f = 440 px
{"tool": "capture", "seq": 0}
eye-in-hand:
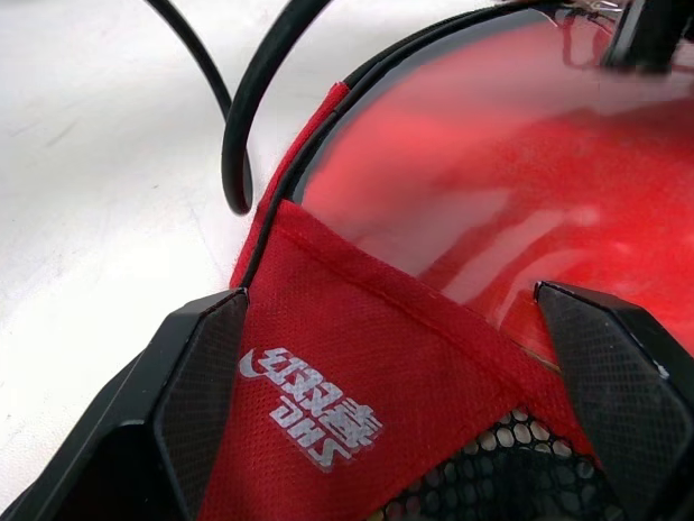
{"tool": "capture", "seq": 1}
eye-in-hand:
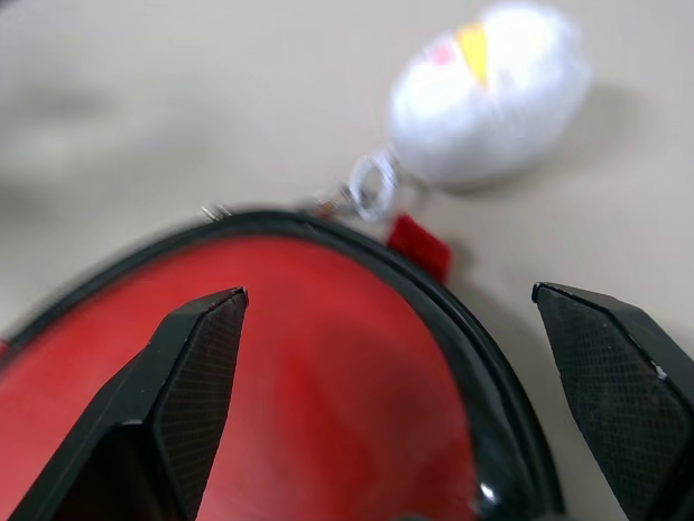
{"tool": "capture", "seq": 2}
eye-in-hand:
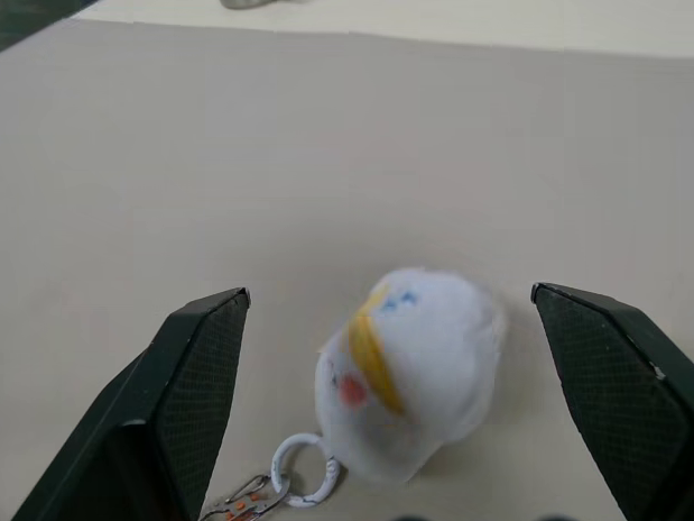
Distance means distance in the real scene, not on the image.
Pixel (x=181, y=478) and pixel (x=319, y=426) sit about 9.6 cm from each other.
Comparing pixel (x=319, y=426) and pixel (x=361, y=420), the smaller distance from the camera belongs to pixel (x=361, y=420).
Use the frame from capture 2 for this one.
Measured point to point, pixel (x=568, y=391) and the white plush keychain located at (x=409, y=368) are 4.3 cm apart.
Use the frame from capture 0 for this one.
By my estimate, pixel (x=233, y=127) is 10.2 cm from the camera.
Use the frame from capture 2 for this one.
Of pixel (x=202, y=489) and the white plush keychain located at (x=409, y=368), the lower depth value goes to pixel (x=202, y=489).
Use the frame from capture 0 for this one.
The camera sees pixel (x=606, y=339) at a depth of 7.6 cm.
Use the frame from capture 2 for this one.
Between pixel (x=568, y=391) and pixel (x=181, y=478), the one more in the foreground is pixel (x=181, y=478).
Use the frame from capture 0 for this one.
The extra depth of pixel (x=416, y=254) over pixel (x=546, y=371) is 2.6 cm.
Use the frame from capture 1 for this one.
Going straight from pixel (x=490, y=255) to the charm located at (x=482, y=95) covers 5.0 cm.
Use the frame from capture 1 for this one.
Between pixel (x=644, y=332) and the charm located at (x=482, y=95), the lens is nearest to pixel (x=644, y=332).
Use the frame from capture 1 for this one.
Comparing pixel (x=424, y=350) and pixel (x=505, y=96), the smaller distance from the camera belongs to pixel (x=424, y=350).
